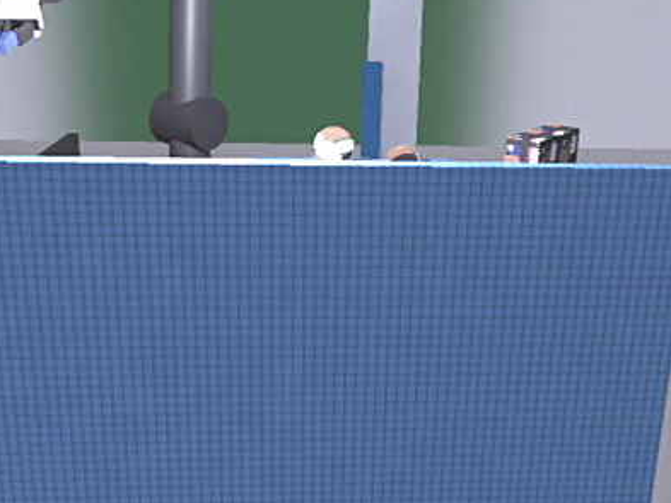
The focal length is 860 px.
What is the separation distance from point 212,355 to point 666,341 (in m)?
0.575

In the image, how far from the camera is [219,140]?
158.3 centimetres

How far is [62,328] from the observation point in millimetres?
1046

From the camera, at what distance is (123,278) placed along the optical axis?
1.029 metres

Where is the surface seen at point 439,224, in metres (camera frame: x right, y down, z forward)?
(0.125, -0.033, 1.022)

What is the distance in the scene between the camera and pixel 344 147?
4.946 ft

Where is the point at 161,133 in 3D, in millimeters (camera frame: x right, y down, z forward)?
(-317, -215, 1569)

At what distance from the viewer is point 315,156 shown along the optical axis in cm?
153.7

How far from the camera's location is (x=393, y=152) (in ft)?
5.392

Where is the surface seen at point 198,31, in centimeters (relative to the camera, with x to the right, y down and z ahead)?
(-24.1, -38.8, 150.9)

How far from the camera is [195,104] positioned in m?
1.521

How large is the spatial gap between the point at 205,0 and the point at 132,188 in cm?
62.8

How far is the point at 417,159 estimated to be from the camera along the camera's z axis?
1.607m

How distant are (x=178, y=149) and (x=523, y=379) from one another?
0.788 meters

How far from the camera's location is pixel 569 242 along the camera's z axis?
1.036 meters
